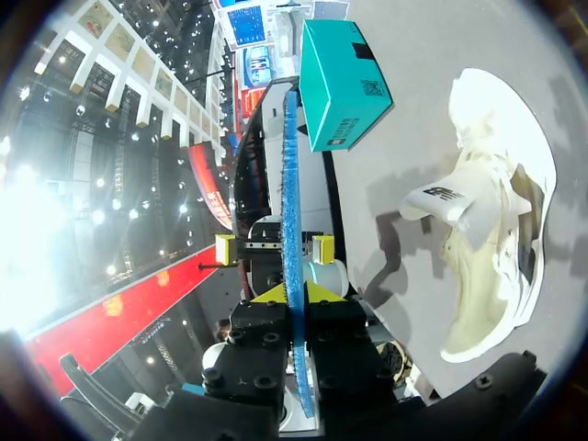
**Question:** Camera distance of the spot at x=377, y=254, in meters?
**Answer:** ~0.567 m

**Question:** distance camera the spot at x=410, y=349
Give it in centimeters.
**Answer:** ~34.1 cm

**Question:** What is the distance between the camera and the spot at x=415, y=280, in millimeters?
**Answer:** ~351 mm

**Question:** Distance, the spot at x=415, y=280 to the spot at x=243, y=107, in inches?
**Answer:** ~260.9 in

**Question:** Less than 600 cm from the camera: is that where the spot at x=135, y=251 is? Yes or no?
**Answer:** Yes

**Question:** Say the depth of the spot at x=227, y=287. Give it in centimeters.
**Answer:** ~556.3 cm

